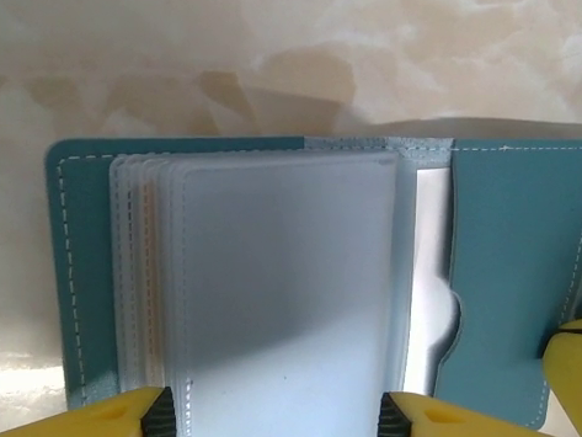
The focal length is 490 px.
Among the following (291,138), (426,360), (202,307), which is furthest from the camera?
(426,360)

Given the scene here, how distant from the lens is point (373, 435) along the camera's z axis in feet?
0.419

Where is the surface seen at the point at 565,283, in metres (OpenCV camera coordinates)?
(0.090, 0.021, 0.160)

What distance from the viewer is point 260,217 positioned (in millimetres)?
100

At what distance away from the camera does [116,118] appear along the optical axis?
10.7cm

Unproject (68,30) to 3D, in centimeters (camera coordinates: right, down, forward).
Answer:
(-4.7, -3.9, 10.1)

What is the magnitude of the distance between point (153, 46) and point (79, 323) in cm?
6.4

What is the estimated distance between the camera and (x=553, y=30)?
5.70 inches

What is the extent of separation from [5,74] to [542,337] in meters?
0.170

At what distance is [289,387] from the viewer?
4.37 inches

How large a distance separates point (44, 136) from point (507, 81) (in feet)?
0.408

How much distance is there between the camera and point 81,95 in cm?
10.4

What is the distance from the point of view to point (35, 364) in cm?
11.1

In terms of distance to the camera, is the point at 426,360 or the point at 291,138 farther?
the point at 426,360

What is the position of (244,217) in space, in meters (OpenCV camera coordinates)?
(-0.010, 0.000, 0.099)

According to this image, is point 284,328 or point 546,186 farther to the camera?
point 546,186

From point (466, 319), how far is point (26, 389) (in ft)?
0.395

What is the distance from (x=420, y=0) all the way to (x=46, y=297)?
118 millimetres

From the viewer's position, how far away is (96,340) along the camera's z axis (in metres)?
0.108

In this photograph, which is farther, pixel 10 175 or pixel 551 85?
pixel 551 85

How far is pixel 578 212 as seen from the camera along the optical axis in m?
0.154

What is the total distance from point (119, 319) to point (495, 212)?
0.343 ft

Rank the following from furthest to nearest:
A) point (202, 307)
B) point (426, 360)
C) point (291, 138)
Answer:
1. point (426, 360)
2. point (291, 138)
3. point (202, 307)
